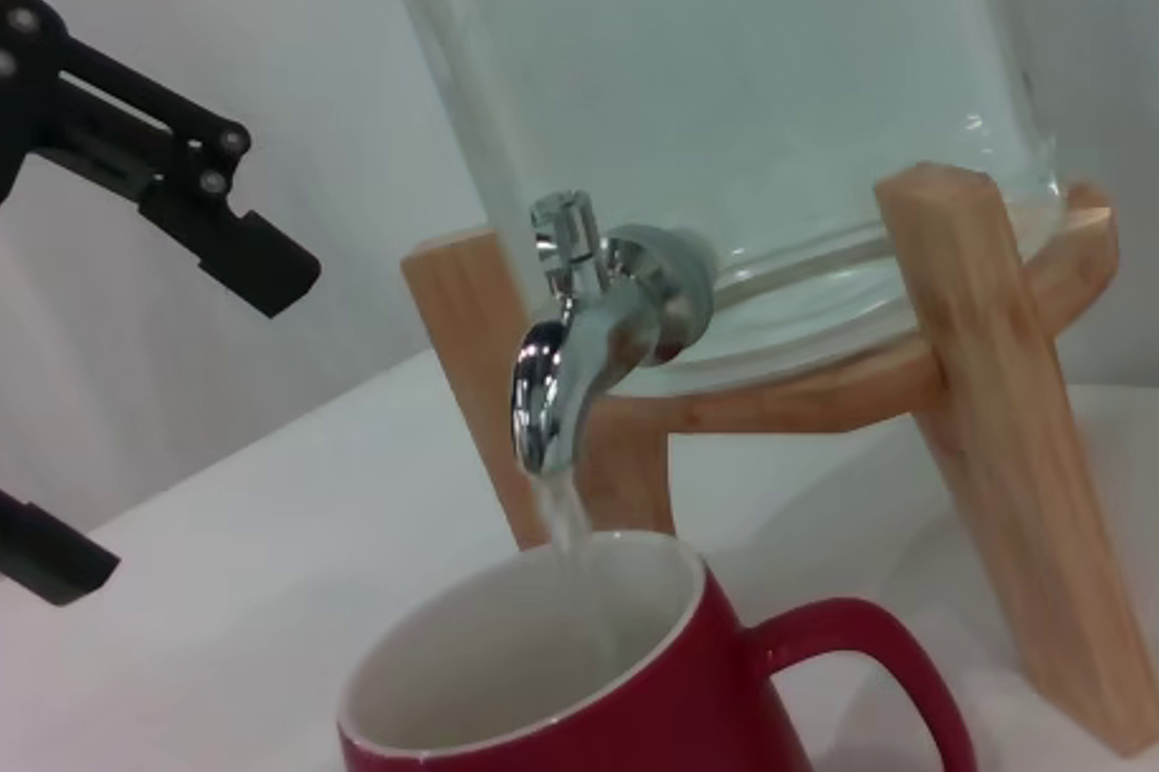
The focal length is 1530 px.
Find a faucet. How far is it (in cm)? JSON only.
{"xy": [631, 292], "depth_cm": 34.6}
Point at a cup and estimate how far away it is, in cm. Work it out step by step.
Position in the image: (487, 689)
Opposite edges: (345, 693), (947, 693)
Size in pixels = 947 - 345 = 602 px
Actual size ≈ 12.5 cm
Distance = focal length × actual size / size in pixels = 1530 × 12.5 / 602 = 31.8 cm
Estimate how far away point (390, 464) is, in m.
0.737
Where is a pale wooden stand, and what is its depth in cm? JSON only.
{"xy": [980, 386], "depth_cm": 33.9}
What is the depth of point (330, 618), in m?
0.590
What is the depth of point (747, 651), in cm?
31.5
